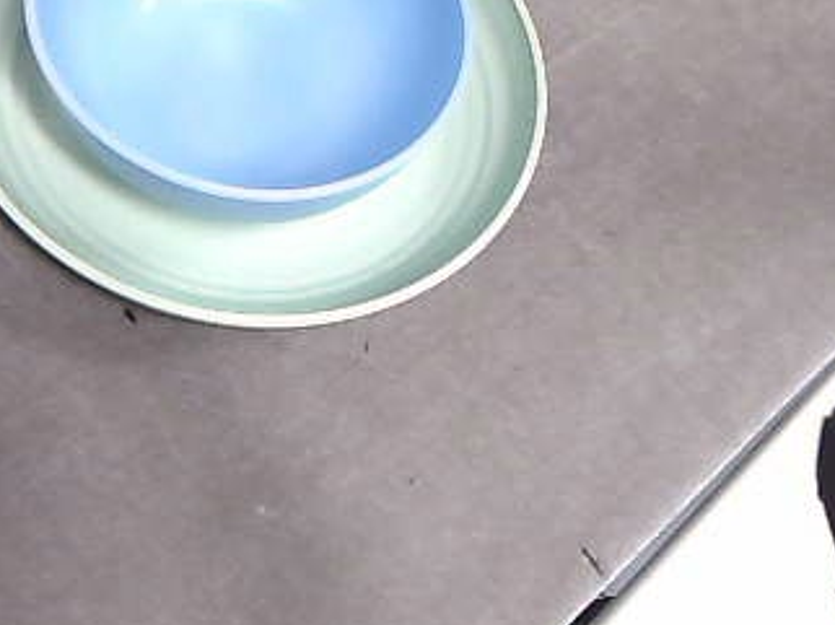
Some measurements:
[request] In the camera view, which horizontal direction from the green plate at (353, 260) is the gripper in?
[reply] right
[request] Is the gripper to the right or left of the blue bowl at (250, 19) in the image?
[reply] right
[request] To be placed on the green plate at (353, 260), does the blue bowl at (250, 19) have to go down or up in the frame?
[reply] down
